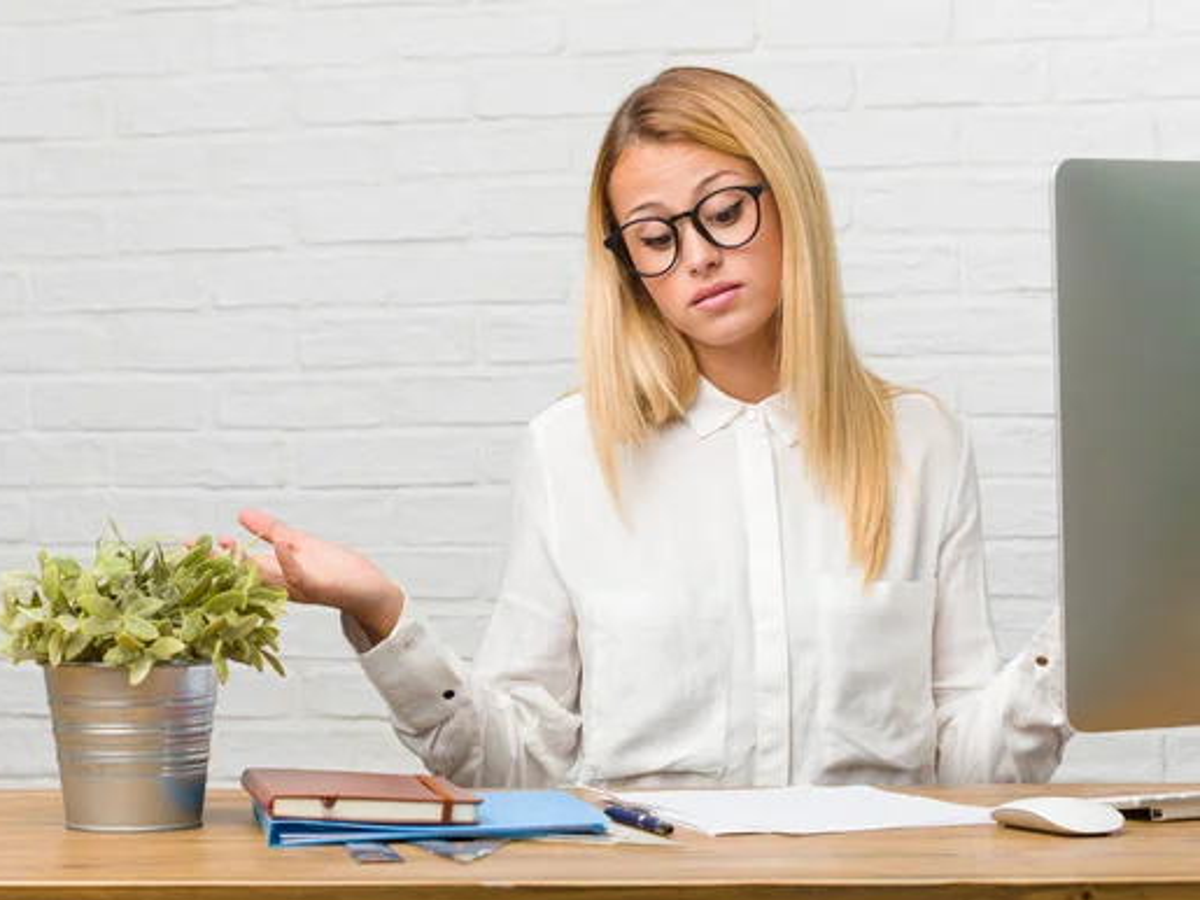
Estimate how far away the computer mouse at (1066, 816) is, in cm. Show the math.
Edges: (991, 817), (1124, 817)
Actual size parallel to the image plane ≈ 9.4 cm
Size in the image = 1124 - 991 = 133 px
Focal length ≈ 3170 px
Depth = focal length * actual size / size in the image = 3170 * 9.4 / 133 = 224.0 cm
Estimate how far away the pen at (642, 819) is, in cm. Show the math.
Edges: (603, 809), (674, 829)
Actual size parallel to the image plane ≈ 5.3 cm
Size in the image = sqrt((674 - 603)^2 + (829 - 809)^2) = 74 px
Depth = focal length * actual size / size in the image = 3170 * 5.3 / 74 = 227.0 cm
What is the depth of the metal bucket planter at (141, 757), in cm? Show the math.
Edges: (45, 686), (218, 686)
Actual size parallel to the image plane ≈ 12.5 cm
Size in the image = 218 - 45 = 173 px
Depth = focal length * actual size / size in the image = 3170 * 12.5 / 173 = 229.0 cm
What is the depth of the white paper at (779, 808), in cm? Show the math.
Edges: (654, 816), (992, 808)
Actual size parallel to the image plane ≈ 25.0 cm
Size in the image = sqrt((992 - 654)^2 + (816 - 808)^2) = 338 px
Depth = focal length * actual size / size in the image = 3170 * 25.0 / 338 = 234.5 cm
